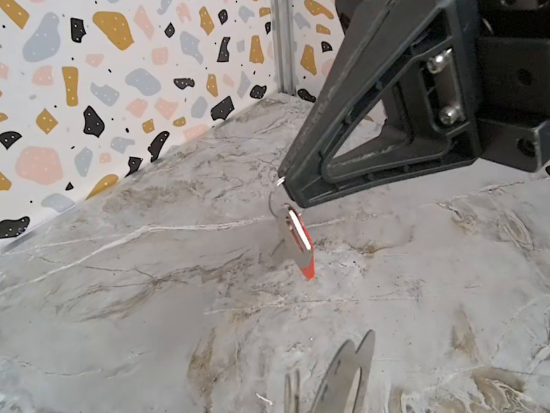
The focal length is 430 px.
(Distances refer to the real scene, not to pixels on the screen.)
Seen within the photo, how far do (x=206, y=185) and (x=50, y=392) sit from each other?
0.33 m

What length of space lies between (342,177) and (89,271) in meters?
0.45

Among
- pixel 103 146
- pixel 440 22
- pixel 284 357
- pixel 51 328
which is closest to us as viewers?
pixel 440 22

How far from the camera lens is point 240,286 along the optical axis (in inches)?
19.02

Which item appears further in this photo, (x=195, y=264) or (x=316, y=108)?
(x=195, y=264)

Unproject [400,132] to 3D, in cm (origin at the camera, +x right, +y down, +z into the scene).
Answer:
(5.5, -2.9, 18.5)

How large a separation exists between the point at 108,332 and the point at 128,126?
348 millimetres

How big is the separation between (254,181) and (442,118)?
0.48 metres

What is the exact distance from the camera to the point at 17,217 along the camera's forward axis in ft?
2.01

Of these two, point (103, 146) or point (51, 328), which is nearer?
point (51, 328)

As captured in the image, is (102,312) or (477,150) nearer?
(477,150)

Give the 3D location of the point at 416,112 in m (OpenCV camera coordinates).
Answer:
(0.057, -0.034, 0.171)

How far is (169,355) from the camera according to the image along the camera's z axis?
42.2 cm

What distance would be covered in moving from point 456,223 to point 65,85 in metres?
0.55

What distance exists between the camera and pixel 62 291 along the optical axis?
1.651 ft

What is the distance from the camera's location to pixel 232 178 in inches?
25.78

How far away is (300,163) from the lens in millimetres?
157

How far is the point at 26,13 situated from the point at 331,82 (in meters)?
0.53

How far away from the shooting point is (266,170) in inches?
26.11

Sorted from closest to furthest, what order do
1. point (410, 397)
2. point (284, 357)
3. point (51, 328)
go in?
1. point (410, 397)
2. point (284, 357)
3. point (51, 328)

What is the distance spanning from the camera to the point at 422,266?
484 millimetres

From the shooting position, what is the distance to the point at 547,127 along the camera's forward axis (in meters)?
0.15

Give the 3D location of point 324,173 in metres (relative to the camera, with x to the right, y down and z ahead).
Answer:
(0.019, -0.011, 0.160)
